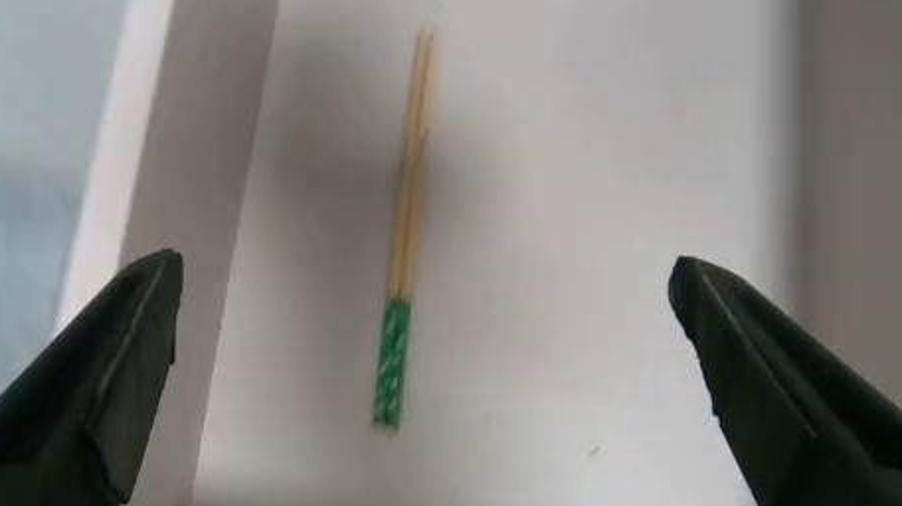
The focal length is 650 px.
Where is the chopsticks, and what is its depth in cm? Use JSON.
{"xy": [410, 192], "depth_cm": 37.7}
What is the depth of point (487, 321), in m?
0.37
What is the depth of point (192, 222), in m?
0.31
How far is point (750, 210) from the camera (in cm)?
36.6
